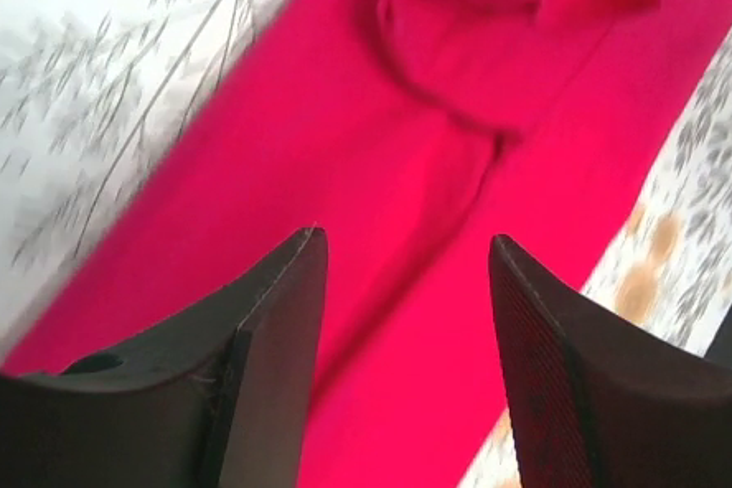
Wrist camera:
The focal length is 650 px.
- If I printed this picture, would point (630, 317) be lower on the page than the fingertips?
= yes
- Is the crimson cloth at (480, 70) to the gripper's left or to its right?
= right
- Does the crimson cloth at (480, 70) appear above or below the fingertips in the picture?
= above
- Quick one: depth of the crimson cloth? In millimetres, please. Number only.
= 272
